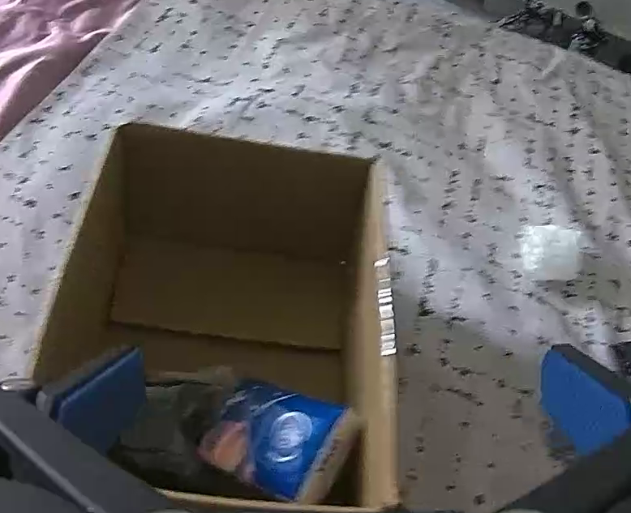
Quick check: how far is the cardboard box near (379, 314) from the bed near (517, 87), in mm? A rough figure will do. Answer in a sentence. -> The straight-line distance between the cardboard box near (379, 314) and the bed near (517, 87) is 385 mm.
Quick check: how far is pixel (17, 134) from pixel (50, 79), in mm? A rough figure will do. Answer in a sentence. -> The straight-line distance between pixel (17, 134) and pixel (50, 79) is 75 mm.
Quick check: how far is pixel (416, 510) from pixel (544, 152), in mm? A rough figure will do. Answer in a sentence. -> The straight-line distance between pixel (416, 510) and pixel (544, 152) is 338 mm.
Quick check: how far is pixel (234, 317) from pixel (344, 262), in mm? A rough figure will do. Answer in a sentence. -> The straight-line distance between pixel (234, 317) and pixel (344, 262) is 78 mm.
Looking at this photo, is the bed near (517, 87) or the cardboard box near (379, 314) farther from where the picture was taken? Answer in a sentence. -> Between the bed near (517, 87) and the cardboard box near (379, 314), the greater distance from the camera belongs to the bed.
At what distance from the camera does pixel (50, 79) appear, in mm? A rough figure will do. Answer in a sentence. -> The camera sees pixel (50, 79) at a depth of 481 mm.
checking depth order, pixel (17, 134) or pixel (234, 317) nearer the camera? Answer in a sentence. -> In the depth comparison of pixel (17, 134) and pixel (234, 317), the closer one is pixel (234, 317).
